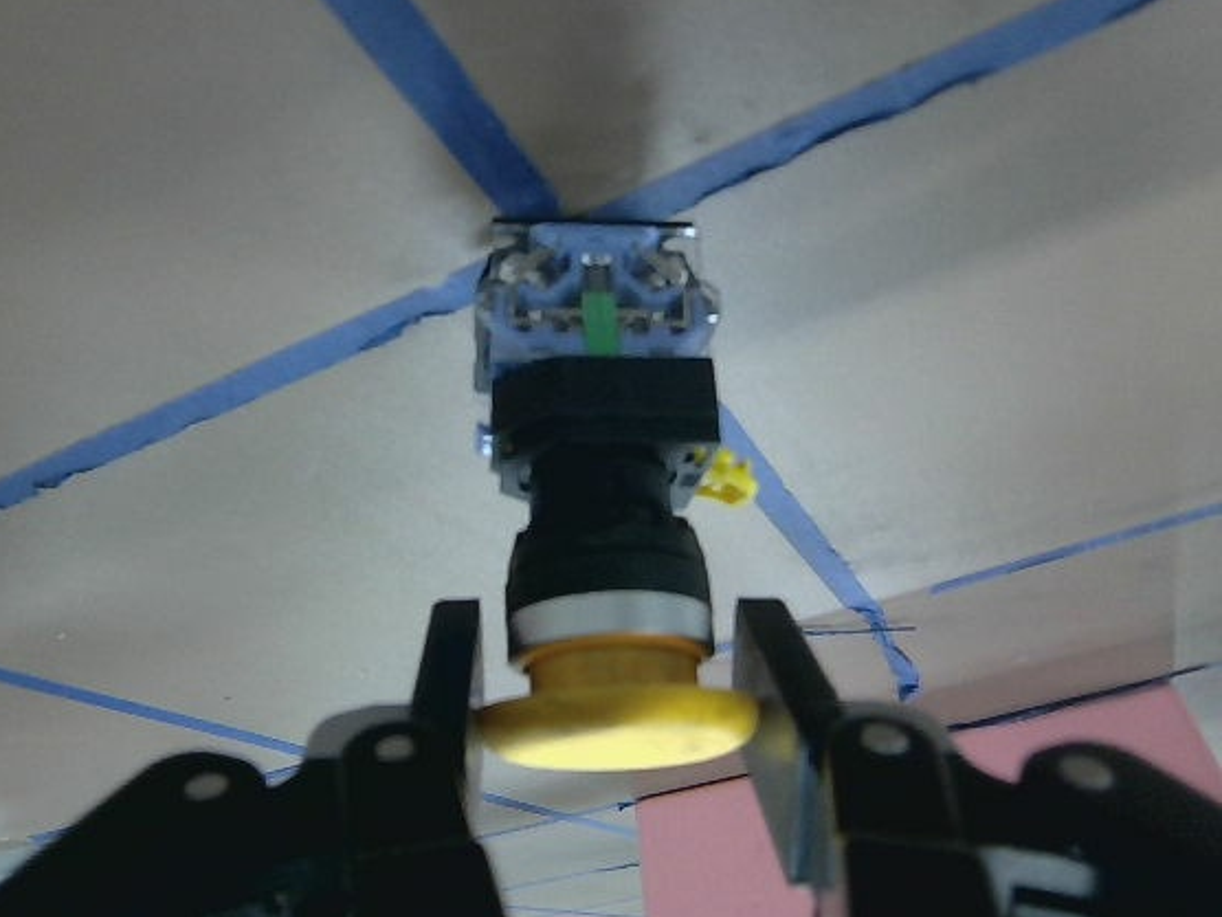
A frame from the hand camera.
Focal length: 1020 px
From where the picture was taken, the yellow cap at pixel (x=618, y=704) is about 12.8 centimetres away.
